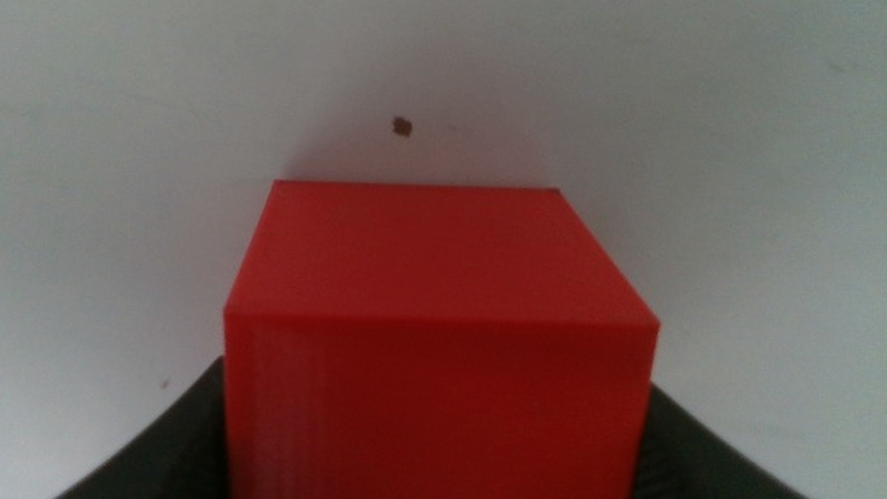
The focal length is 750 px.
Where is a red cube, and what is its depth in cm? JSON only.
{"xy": [438, 351], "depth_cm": 8.1}
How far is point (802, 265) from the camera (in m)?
0.137
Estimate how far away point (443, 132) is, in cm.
12.6
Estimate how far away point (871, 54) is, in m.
0.125
